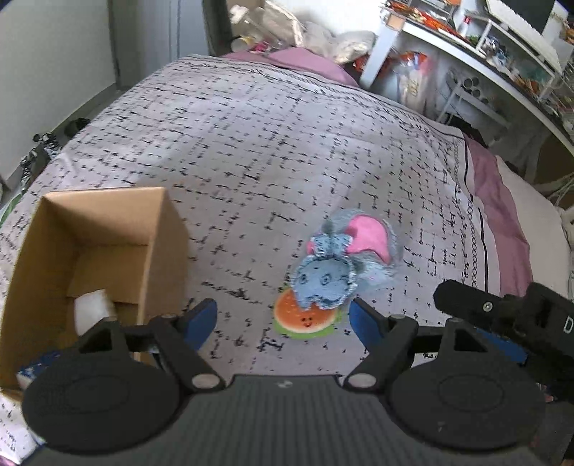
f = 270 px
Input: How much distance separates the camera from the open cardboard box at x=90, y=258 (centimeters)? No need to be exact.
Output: Roughly 25 centimeters
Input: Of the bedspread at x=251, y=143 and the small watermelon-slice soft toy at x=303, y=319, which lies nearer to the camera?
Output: The small watermelon-slice soft toy
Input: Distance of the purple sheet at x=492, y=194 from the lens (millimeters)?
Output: Roughly 431 millimeters
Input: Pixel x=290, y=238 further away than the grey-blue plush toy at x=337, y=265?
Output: Yes
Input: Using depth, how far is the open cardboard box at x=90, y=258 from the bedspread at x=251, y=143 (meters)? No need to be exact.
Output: Roughly 0.28 meters
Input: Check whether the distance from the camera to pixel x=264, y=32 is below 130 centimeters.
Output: Yes
